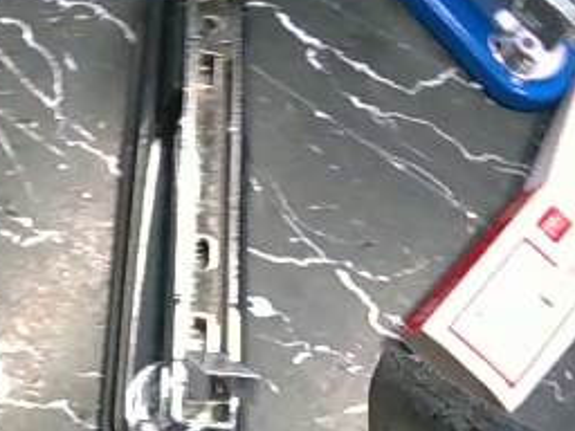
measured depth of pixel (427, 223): 29.4 cm
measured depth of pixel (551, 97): 31.7 cm
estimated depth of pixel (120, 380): 24.7 cm
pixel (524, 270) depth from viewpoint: 28.1 cm
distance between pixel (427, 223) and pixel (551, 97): 6.6 cm
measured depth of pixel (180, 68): 26.1 cm
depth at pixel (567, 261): 28.6 cm
